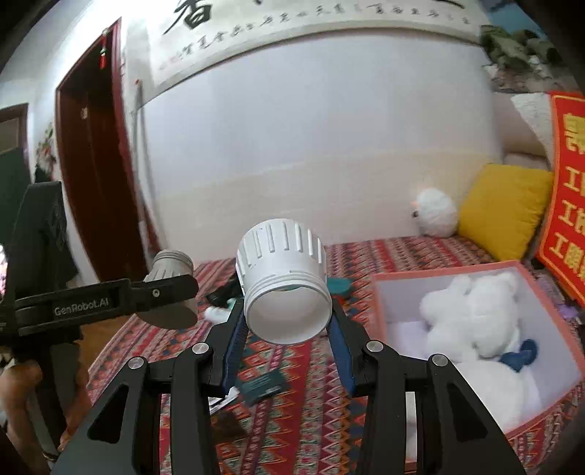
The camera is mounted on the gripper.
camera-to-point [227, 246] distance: 98 centimeters.
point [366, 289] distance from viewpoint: 55 centimeters.
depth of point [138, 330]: 57 centimeters.
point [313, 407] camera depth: 29 centimeters.
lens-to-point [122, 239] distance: 115 centimeters.
